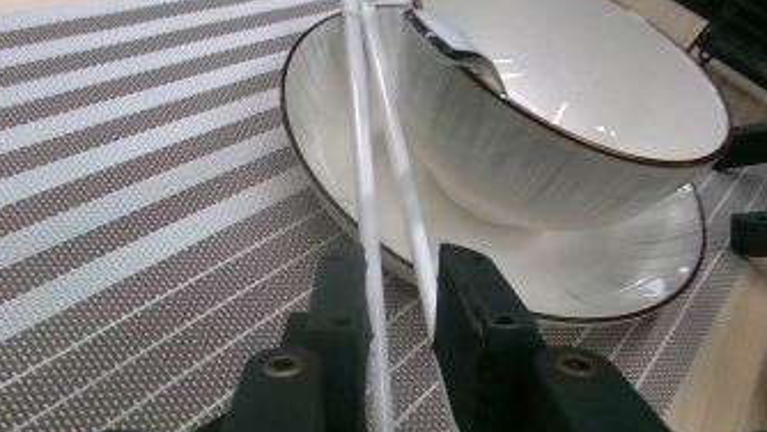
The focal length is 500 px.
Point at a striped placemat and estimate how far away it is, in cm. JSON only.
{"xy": [102, 230], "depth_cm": 16.4}
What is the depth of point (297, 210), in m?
0.191
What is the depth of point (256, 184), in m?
0.194
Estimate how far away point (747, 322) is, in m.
0.220
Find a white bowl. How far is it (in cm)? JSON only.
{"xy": [559, 155], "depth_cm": 13.6}
